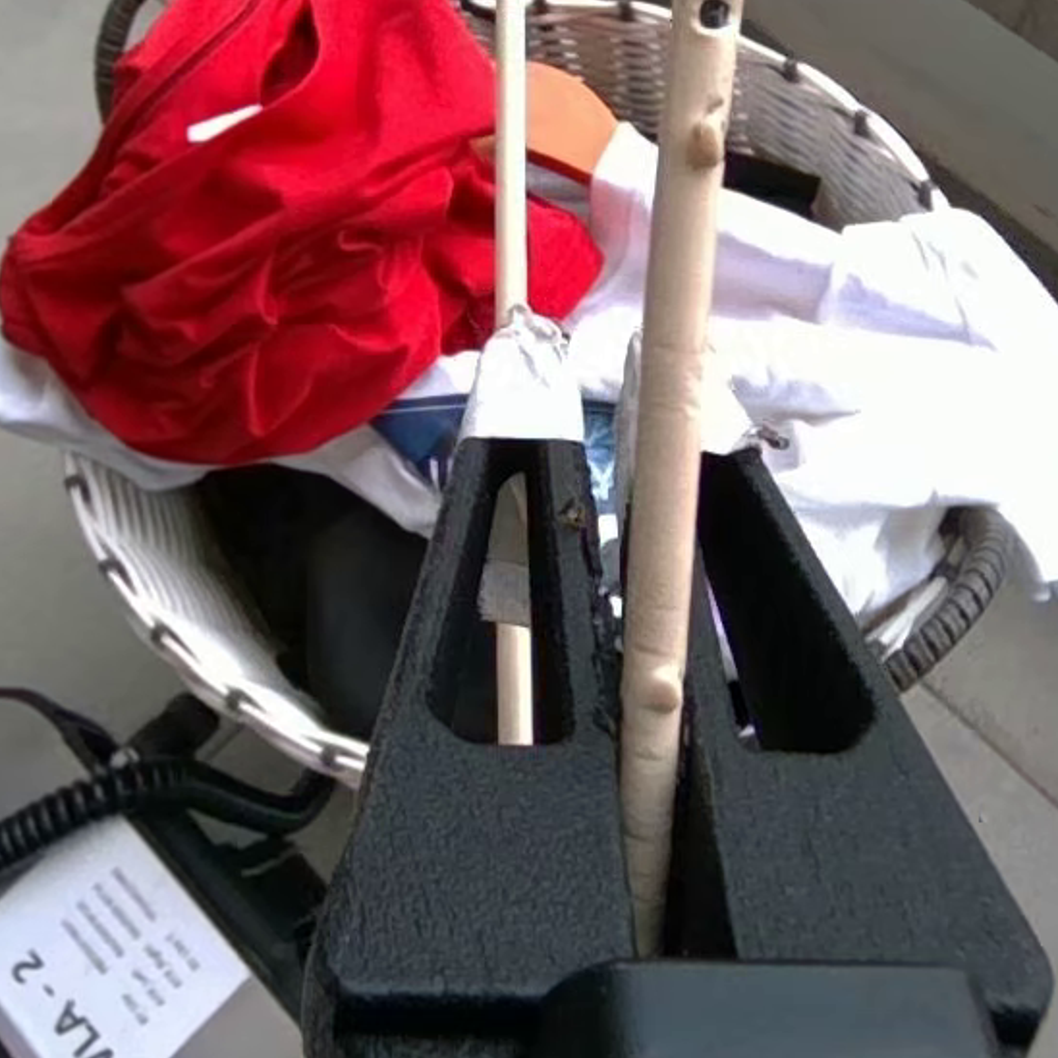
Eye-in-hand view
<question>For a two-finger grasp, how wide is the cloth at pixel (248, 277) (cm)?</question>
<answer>Approx. 20.7cm</answer>
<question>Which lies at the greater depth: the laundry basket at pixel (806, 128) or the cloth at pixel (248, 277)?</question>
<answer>The laundry basket</answer>
